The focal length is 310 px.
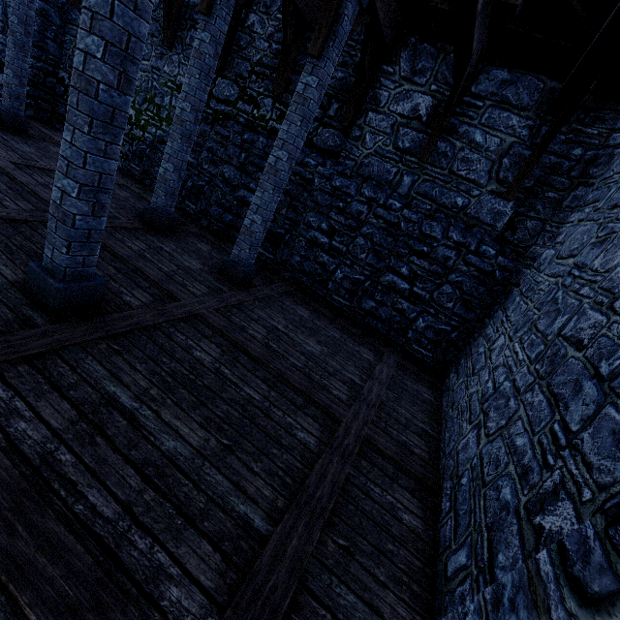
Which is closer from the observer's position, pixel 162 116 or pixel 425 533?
pixel 425 533

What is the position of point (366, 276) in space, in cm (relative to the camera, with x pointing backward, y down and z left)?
(-739, -80, -135)

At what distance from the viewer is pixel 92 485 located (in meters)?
2.18

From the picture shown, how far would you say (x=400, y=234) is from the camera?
7047 mm

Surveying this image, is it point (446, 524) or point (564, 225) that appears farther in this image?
point (564, 225)

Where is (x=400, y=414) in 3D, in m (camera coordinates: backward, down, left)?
(-4.89, 1.64, -1.43)

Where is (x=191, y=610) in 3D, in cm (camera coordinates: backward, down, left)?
(-186, 180, 71)

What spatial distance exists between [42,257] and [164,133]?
24.1 feet

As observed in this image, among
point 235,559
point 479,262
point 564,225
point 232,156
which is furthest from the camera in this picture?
point 232,156

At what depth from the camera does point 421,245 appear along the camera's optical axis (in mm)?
6816

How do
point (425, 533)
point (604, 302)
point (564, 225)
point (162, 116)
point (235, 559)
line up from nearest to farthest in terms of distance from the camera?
1. point (235, 559)
2. point (604, 302)
3. point (425, 533)
4. point (564, 225)
5. point (162, 116)

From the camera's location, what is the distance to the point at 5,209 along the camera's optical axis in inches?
189

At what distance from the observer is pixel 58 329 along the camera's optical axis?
10.6 ft

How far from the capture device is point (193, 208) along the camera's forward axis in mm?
9086

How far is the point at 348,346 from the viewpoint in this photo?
626cm

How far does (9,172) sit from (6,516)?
23.3ft

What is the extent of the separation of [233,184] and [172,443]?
7.34m

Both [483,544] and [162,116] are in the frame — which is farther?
[162,116]

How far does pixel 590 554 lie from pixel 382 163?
7.40 metres

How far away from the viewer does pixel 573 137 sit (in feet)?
19.3

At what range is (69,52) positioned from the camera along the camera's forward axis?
10.7 metres

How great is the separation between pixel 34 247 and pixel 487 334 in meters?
7.50

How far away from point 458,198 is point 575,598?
6859 mm
